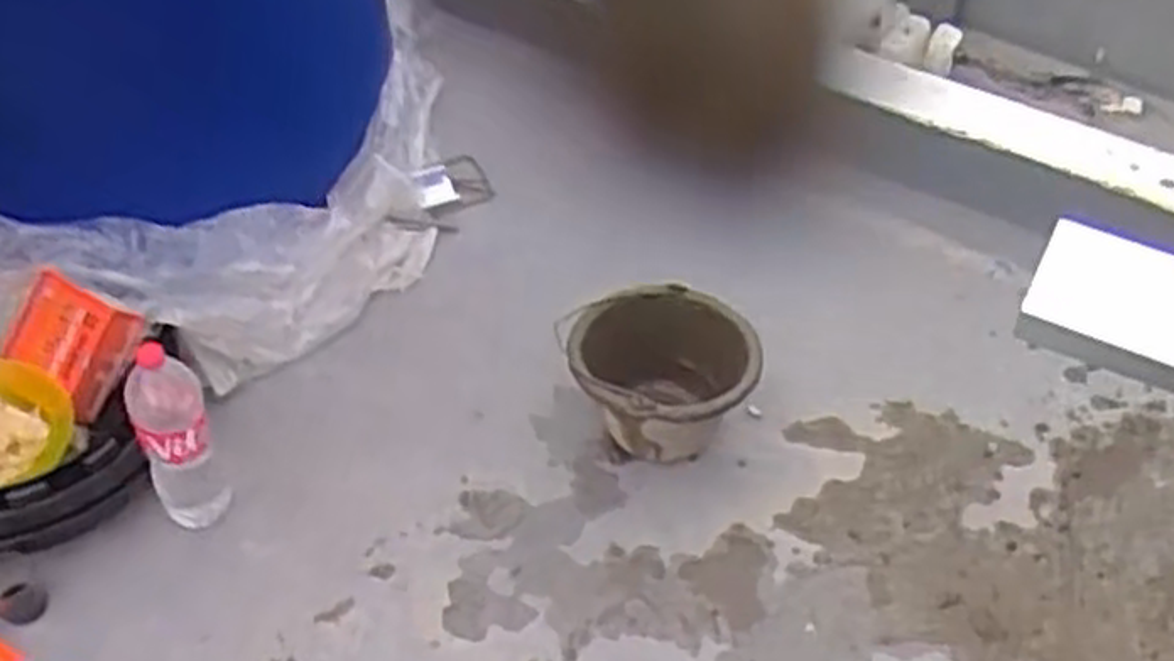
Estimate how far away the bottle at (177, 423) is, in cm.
150.4
